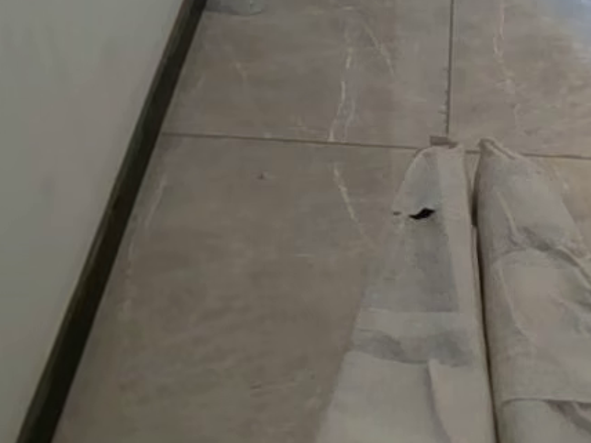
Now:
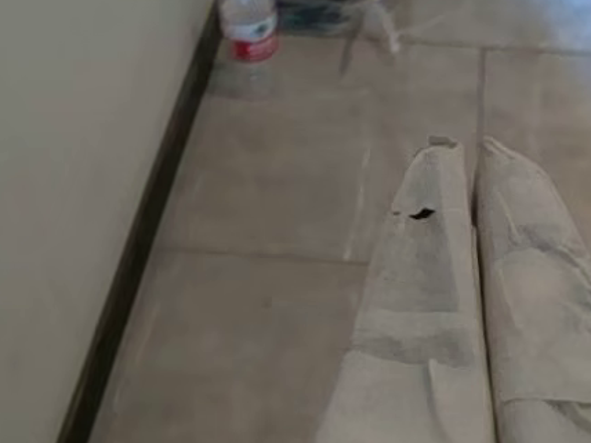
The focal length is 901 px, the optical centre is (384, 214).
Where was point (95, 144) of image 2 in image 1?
[110, 26]
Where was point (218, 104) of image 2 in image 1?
[217, 18]
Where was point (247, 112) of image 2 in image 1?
[242, 26]
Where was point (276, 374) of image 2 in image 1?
[269, 230]
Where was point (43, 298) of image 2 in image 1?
[69, 145]
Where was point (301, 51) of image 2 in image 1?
out of view
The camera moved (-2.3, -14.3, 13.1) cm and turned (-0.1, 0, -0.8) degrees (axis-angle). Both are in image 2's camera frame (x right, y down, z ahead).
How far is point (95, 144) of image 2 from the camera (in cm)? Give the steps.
Match in image 1: (110, 26)
Lens distortion: small
With the camera's turn undone = (110, 26) rotated by (0.1, 0, 0.8) degrees = (113, 21)
Disparity in y = 21 − 144 = -123 px
Pixels from centre = 21 − 214 = -193 px
Depth = (focal length × move down − pixels from centre × move ahead) ÷ disparity = (901 × (-14.3) − (-193) × 13.1) ÷ (-123) = (-12884.3 − (-2528.3)) ÷ (-123) = -10356 ÷ (-123) = 84.2 cm
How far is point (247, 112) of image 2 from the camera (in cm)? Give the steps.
Match in image 1: (242, 26)
Lens distortion: small
With the camera's turn undone = (242, 26) rotated by (0.1, 0, 0.8) degrees = (245, 22)
Disparity in y = 22 − 112 = -90 px
Pixels from centre = 22 − 214 = -192 px
Depth = (focal length × move down − pixels from centre × move ahead) ÷ disparity = (901 × (-14.3) − (-192) × 13.1) ÷ (-90) = (-12884.3 − (-2515.2)) ÷ (-90) = -10369.1 ÷ (-90) = 115.2 cm
